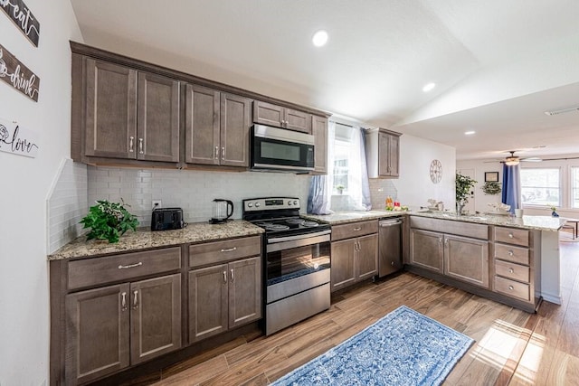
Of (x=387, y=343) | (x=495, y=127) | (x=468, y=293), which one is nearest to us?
(x=387, y=343)

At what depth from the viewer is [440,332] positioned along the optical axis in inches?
82.1

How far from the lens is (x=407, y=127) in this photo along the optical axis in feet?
13.8

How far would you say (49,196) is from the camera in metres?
1.30

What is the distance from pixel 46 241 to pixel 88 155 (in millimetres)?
654

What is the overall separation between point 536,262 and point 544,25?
2548 millimetres

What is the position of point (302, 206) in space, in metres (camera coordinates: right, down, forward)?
(0.19, 0.20, 3.23)

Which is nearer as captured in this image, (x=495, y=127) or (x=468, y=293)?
(x=468, y=293)

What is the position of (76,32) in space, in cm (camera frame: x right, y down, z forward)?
(-157, -118, 166)

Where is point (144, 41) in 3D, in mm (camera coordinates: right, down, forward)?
(-1195, -1251, 1852)

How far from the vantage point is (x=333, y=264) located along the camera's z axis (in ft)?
8.65

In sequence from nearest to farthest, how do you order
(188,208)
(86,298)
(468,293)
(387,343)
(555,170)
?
1. (86,298)
2. (387,343)
3. (188,208)
4. (468,293)
5. (555,170)

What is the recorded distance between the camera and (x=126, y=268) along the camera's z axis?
1.48 m

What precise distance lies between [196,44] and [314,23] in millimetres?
1057

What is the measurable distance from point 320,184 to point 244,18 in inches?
80.3

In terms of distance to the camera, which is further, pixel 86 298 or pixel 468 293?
pixel 468 293

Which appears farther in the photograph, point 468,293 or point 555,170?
point 555,170

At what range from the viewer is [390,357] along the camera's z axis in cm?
179

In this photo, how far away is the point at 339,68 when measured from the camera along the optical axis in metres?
2.58

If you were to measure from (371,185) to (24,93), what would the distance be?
4.07 m

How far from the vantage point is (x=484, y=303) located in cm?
263

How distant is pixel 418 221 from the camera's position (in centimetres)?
343

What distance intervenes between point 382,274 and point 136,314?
9.54ft
